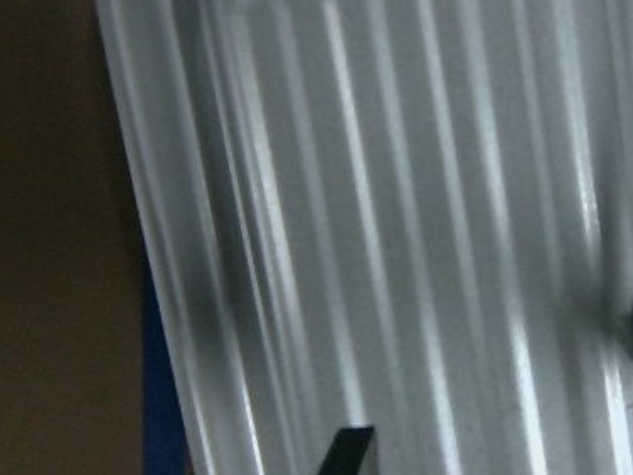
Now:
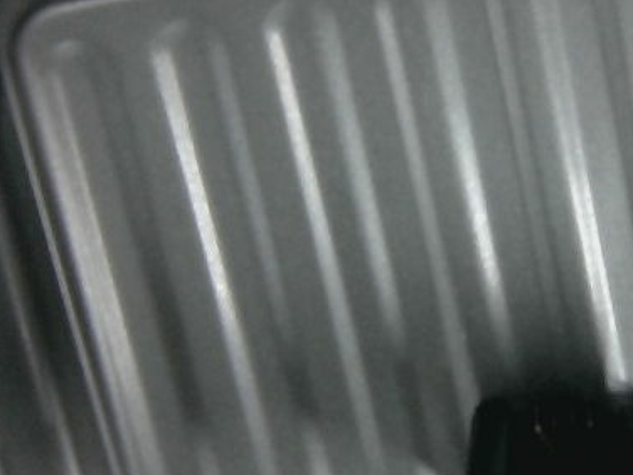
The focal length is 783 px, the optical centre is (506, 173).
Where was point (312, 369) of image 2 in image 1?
[434, 271]
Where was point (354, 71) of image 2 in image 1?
[486, 22]
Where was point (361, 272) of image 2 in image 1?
[480, 192]
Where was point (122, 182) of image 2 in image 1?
[289, 105]
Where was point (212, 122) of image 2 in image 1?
[366, 59]
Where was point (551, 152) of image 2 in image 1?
out of view
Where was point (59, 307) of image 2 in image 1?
[233, 205]
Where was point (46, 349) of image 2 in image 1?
[220, 240]
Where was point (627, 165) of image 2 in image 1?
out of view
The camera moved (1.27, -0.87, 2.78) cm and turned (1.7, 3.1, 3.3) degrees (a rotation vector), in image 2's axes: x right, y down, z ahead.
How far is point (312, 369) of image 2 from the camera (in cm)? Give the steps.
Match in image 1: (434, 271)
Lens distortion: small
Without the rotation = (434, 271) rotated by (-1.7, -3.1, -3.3) degrees = (397, 301)
Disparity in x = 397 - 312 = 85 px
Pixels from centre = 397 - 506 = -109 px
Depth = (focal length * move right - pixels from centre * move ahead) / disparity = (783 * 1.27 - (-109) * 2.78) / 85 = (994.41 - (-303.02)) / 85 = 1297.43 / 85 = 15.3 cm
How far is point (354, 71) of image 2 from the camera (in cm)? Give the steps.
Match in image 1: (486, 22)
Lens distortion: small
Without the rotation = (486, 22) rotated by (-1.7, -3.1, -3.3) degrees = (436, 48)
Disparity in x = 436 - 354 = 82 px
Pixels from centre = 436 - 506 = -70 px
Depth = (focal length * move right - pixels from centre * move ahead) / disparity = (783 * 1.27 - (-70) * 2.78) / 82 = (994.41 - (-194.6)) / 82 = 1189.01 / 82 = 14.5 cm
